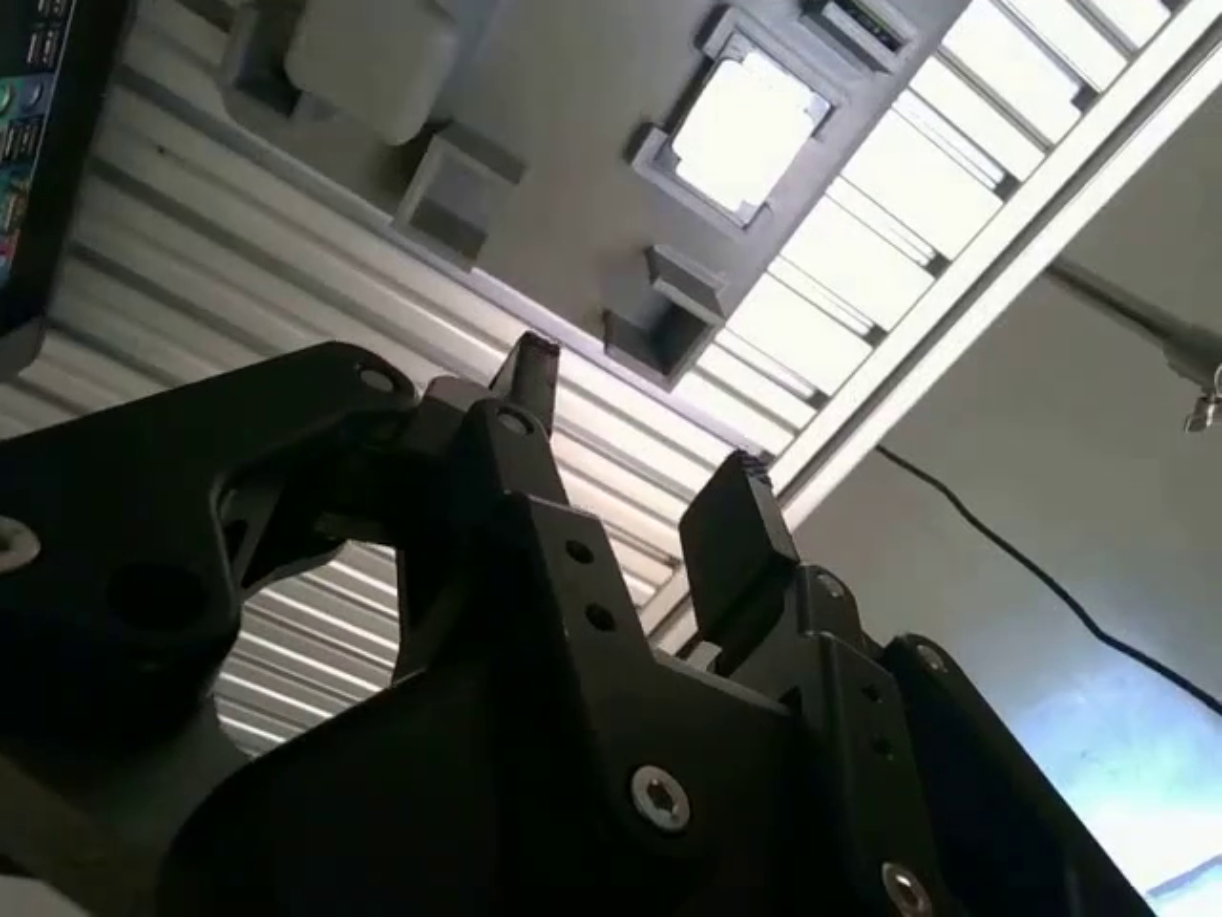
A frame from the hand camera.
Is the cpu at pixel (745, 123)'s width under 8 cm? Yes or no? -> yes
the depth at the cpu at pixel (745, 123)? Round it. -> 11 in
